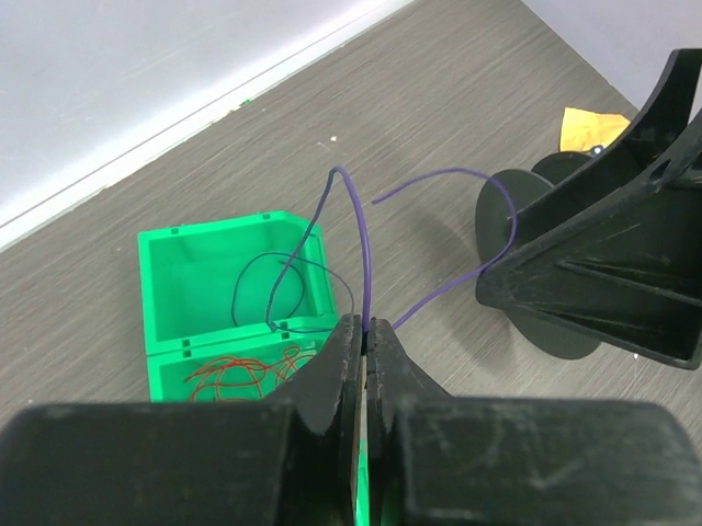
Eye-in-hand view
please estimate depth for pixel 76,180
A. 0.565 metres B. 0.288 metres
Answer: A
please estimate depth for pixel 423,264
A. 0.850 metres B. 0.376 metres C. 0.565 metres
Answer: C
please estimate depth for pixel 235,117
A. 0.993 metres B. 0.224 metres C. 0.368 metres D. 0.604 metres
Answer: D
please estimate depth for pixel 388,310
A. 0.543 metres B. 0.282 metres
Answer: A
please estimate depth for pixel 523,224
A. 0.149 metres B. 0.253 metres
Answer: B
please estimate depth for pixel 663,393
A. 0.543 metres B. 1.181 metres
Answer: A
Please report the distance between the lens and pixel 228,47.
A. 0.570 metres B. 0.396 metres C. 1.183 metres D. 0.821 metres
Answer: A
What's the spatial distance between pixel 388,310 and pixel 423,264?
A. 0.072 metres B. 0.051 metres
Answer: A
